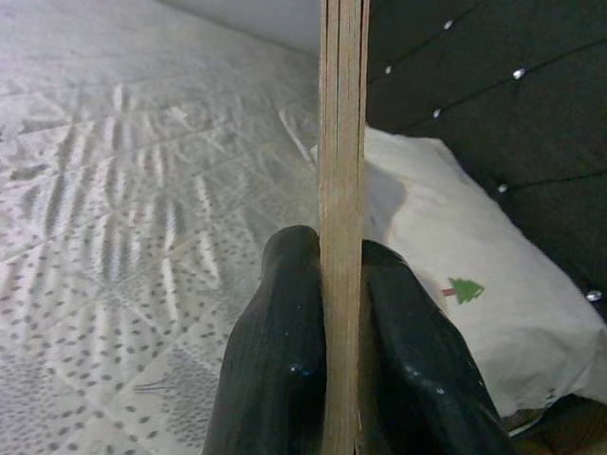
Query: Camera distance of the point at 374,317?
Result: 7 cm
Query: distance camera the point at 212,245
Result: 58 cm
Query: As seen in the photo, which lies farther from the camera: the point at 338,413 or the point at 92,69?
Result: The point at 92,69
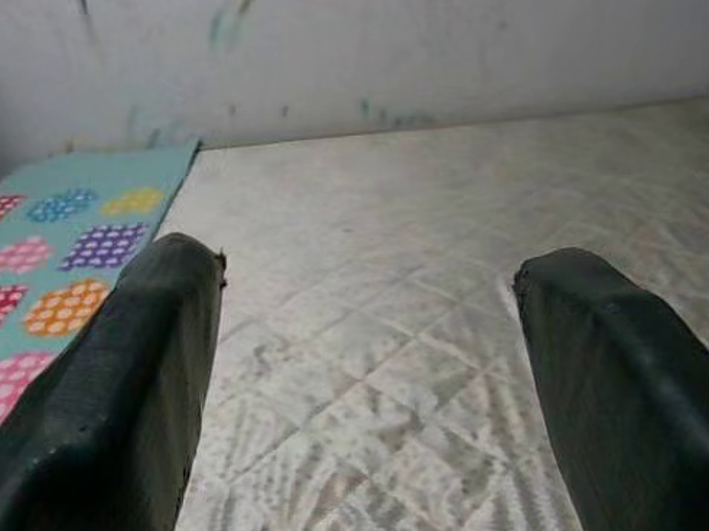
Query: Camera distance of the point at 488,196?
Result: 101 cm
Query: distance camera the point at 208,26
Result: 121 cm
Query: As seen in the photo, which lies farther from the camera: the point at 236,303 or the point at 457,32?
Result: The point at 457,32
